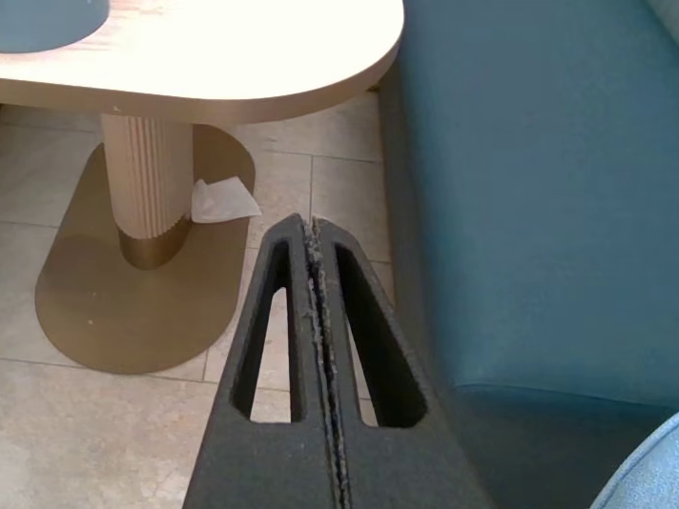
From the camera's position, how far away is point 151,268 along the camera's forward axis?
114.5 cm

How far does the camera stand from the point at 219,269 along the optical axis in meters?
1.170

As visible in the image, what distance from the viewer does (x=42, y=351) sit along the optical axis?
0.998m

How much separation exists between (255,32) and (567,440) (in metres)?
0.546

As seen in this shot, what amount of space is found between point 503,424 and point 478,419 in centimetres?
2.8

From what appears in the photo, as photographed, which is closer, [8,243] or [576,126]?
[576,126]

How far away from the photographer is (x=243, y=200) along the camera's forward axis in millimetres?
1293

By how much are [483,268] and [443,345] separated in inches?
4.05

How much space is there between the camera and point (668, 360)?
678 millimetres

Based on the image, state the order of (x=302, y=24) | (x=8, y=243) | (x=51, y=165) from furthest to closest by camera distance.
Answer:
(x=51, y=165) > (x=8, y=243) > (x=302, y=24)

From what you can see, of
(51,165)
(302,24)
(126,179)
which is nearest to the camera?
(302,24)

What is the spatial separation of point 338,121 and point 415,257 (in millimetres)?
770

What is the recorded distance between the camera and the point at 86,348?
3.322 ft

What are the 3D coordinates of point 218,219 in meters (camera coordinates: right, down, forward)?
(-0.251, -0.072, 1.247)

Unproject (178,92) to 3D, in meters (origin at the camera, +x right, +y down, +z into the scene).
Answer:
(-0.102, -0.103, 0.379)

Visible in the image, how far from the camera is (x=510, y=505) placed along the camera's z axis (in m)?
0.840

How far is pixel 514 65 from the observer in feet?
3.365

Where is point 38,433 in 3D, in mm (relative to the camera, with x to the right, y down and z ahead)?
(-477, 285, 908)

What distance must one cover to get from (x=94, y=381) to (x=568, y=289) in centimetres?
73.5

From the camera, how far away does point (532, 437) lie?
27.69 inches

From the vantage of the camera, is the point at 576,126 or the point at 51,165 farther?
the point at 51,165

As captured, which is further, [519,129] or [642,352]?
[519,129]

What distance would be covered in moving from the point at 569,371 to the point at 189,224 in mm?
777
